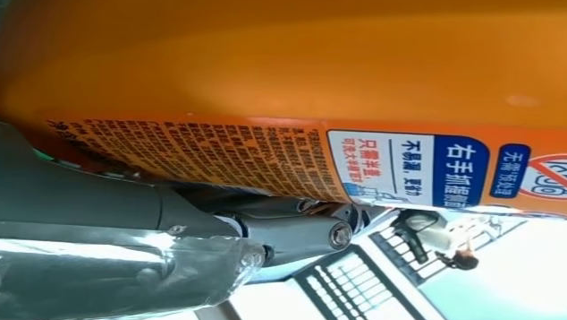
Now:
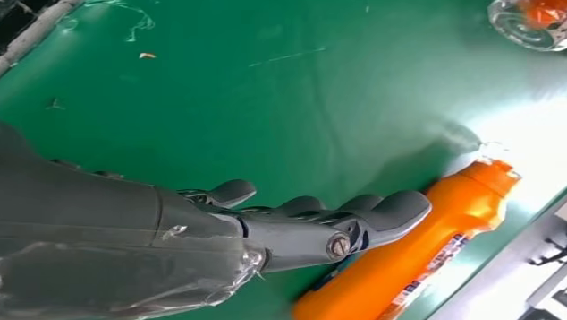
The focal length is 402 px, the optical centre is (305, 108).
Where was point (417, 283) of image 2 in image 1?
hidden
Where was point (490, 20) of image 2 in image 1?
out of view
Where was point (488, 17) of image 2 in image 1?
out of view
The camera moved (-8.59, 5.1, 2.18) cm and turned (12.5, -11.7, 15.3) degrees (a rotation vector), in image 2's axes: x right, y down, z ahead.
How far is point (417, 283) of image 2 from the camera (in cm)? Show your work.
Match in image 1: hidden, so can't triangulate
Estimated depth ≈ 32.9 cm
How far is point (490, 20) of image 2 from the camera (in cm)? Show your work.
Match in image 1: out of view, so can't triangulate
Estimated depth ≈ 31.6 cm
